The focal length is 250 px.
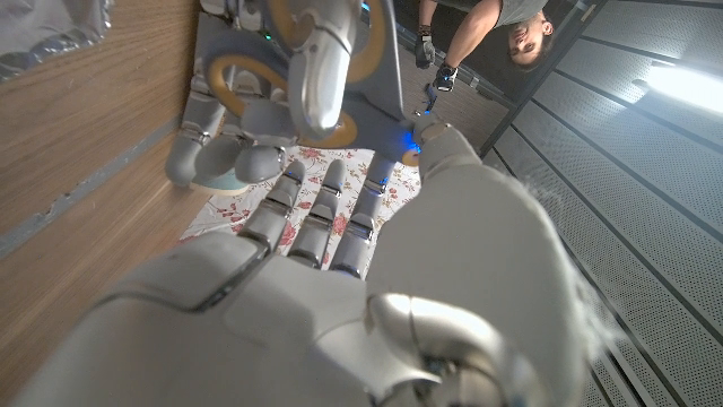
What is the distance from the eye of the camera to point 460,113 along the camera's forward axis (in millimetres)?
1948

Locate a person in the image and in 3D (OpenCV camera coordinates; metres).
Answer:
[526,43], at (0.837, -0.811, 1.310)

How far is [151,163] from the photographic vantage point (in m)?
0.375

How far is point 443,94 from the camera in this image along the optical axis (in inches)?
73.29

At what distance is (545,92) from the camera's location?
5.758 ft

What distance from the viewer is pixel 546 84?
1.766 metres

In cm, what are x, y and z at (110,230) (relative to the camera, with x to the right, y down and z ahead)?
(-34.2, 2.2, 33.6)

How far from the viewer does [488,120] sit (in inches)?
77.89

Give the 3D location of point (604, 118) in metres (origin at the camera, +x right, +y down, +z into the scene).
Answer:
(1.263, -0.460, 1.332)

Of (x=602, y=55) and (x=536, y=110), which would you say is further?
(x=536, y=110)

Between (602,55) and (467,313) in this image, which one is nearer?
(467,313)

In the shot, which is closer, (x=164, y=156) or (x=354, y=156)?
(x=164, y=156)

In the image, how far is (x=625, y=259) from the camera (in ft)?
3.556

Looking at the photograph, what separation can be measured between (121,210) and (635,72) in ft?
6.598

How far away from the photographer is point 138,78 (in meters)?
0.299

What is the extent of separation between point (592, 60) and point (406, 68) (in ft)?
3.607

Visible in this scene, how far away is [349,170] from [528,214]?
949 mm

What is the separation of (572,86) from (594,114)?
0.956ft
